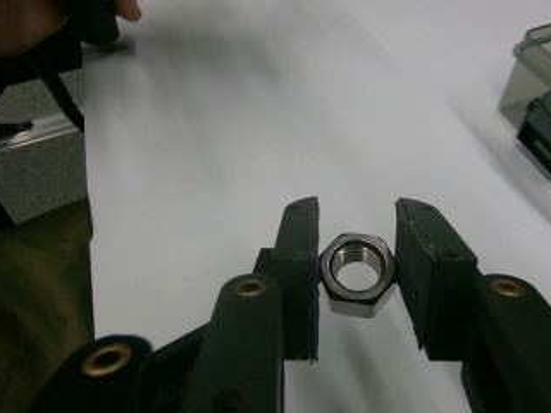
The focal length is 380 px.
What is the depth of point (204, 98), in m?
0.207
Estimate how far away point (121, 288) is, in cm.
14.6
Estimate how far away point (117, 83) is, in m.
0.218
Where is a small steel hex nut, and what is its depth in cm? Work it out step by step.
Location: (353, 246)
Endpoints: (358, 234), (358, 315)
Size in the image = 315 - 234 = 81 px
Actual size: about 2.0 cm
Distance from the camera = focal length * actual size / size in the image = 380 * 2.0 / 81 = 9.4 cm
